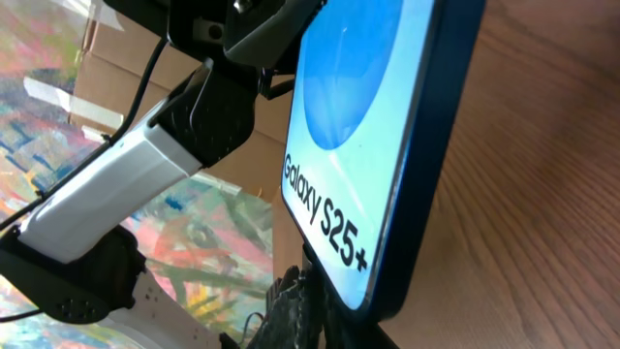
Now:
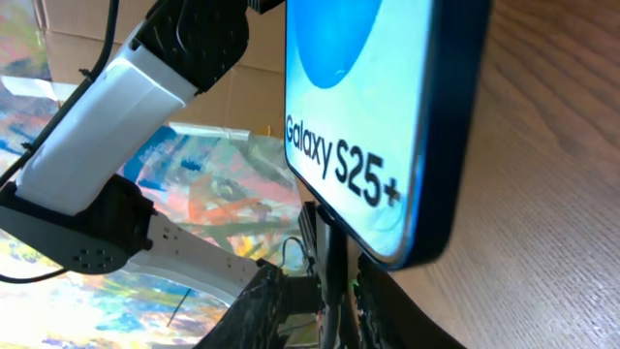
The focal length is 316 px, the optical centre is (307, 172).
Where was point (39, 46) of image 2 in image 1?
[74, 62]
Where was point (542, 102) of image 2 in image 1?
[514, 283]
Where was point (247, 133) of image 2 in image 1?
[238, 189]
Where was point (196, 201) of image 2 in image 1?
[166, 238]
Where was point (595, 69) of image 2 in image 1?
[558, 276]
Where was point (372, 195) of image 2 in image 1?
moved
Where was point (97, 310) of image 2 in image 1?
[11, 327]
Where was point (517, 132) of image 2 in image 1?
[490, 300]
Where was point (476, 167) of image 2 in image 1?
[449, 316]
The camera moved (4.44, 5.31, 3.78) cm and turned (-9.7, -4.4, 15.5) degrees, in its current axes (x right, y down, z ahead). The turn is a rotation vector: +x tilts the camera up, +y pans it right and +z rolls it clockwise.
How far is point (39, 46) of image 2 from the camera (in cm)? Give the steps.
Match in image 1: (74, 62)
Lens distortion: small
Without the rotation = (74, 62) rotated by (9.7, 4.4, -15.5) degrees = (70, 72)
Shift in x = 70 - 39 = 31 px
Pixels from centre = 70 - 307 = -237 px
Depth = (focal length * move right - pixels from centre * move ahead) / shift = (316 * 4.44 - (-237) * 3.78) / 31 = (1403.04 - (-895.86)) / 31 = 2298.9 / 31 = 74.2 cm
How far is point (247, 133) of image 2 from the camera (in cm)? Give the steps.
Match in image 1: (238, 189)
Lens distortion: small
Without the rotation = (238, 189) rotated by (9.7, 4.4, -15.5) degrees = (263, 151)
Shift in y = 151 - 133 = 18 px
Pixels from centre = 151 - 172 = -21 px
Depth = (focal length * move down - pixels from centre * move ahead) / shift = (316 * 5.31 - (-21) * 3.78) / 18 = (1677.96 - (-79.38)) / 18 = 1757.34 / 18 = 97.6 cm
